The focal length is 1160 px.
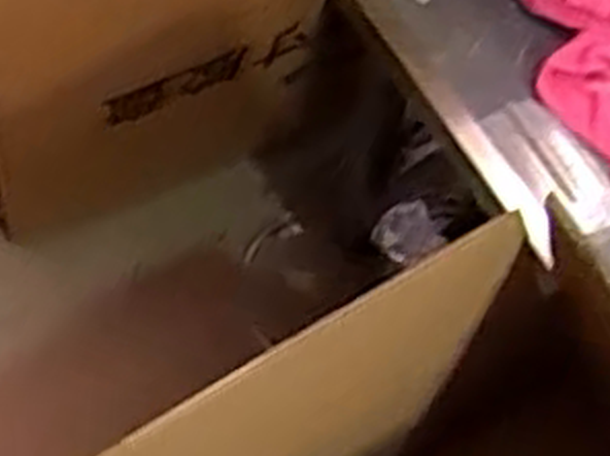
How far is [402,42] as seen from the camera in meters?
1.07

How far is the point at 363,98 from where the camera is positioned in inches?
47.37

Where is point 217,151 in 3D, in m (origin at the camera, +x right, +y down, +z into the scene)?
(-0.102, -0.088, 1.369)

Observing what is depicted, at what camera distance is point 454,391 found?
1.03 metres

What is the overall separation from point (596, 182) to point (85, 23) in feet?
1.47

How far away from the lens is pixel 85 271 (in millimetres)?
1486

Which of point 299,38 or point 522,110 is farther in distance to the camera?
point 299,38

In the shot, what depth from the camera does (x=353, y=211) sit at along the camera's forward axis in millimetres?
1322

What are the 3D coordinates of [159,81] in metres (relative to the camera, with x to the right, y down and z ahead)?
(-0.138, -0.138, 1.121)

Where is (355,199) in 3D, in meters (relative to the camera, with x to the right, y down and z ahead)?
(0.057, -0.032, 1.309)

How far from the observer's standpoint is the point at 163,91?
1.15 m

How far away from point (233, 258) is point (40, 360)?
29.8 cm

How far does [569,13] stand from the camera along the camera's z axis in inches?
40.11

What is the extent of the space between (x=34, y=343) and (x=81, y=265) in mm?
123

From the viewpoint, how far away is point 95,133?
3.780 feet

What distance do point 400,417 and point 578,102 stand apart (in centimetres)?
31.9

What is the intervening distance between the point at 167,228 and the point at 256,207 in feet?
0.41

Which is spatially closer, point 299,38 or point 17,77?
point 17,77

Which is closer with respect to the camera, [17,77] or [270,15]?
[17,77]

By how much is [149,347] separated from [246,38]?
0.52m

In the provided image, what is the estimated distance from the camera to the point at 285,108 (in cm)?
127.7

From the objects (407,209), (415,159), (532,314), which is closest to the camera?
(532,314)

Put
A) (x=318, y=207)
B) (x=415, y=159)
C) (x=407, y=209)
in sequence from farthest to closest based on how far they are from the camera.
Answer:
(x=318, y=207), (x=415, y=159), (x=407, y=209)
